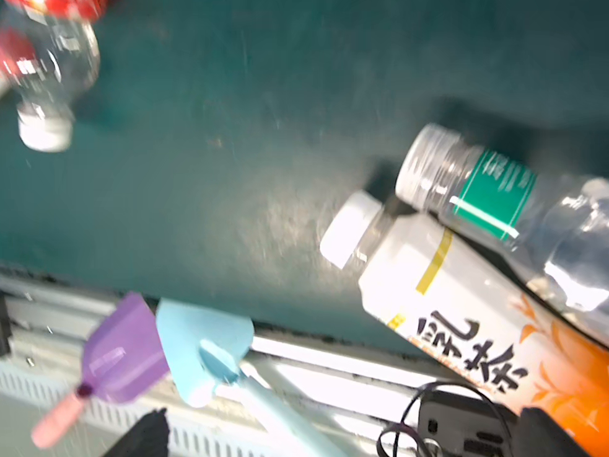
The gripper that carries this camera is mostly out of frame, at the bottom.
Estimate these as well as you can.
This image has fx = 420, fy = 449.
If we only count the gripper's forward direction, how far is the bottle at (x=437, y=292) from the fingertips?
9.8 centimeters
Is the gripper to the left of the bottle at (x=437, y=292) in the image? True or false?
true
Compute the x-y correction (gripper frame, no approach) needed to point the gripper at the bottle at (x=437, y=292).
right 5.2 centimeters; down 4.2 centimeters
